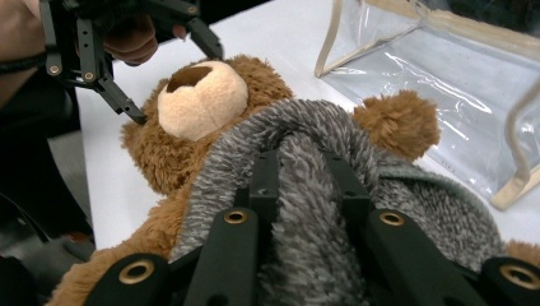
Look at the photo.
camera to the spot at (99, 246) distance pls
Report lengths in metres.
0.247 m
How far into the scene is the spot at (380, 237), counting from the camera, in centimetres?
6.3 cm
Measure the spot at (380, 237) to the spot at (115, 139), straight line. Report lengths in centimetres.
36.0 cm
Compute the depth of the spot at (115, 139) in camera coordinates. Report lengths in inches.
13.6 in
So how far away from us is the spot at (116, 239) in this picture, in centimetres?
24.9 cm
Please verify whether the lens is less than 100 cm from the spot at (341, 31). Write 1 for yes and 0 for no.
1
